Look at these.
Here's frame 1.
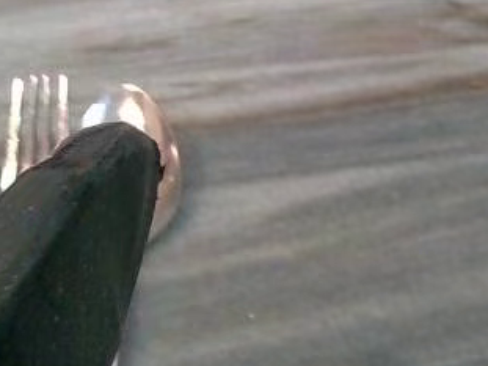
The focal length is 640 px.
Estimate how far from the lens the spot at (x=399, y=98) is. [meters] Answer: Approx. 0.263 m.
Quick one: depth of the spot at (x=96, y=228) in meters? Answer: Approx. 0.081 m.
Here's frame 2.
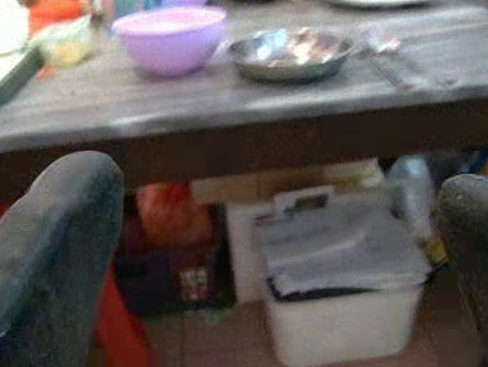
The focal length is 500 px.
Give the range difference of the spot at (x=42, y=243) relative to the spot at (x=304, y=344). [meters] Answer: Approx. -0.967 m.
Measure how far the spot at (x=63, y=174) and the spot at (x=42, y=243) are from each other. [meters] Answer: Approx. 0.021 m.
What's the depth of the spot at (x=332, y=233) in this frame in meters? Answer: Approx. 1.021 m.
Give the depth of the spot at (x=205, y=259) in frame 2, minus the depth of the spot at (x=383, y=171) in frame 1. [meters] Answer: 0.944 m.
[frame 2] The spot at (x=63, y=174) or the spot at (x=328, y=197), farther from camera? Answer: The spot at (x=328, y=197).
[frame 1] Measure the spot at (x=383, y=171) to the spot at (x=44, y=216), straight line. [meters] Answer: Approx. 0.175 m.
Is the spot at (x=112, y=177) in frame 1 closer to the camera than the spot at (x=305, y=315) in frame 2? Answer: Yep.
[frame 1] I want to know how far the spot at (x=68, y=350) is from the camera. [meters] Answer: Approx. 0.075 m.
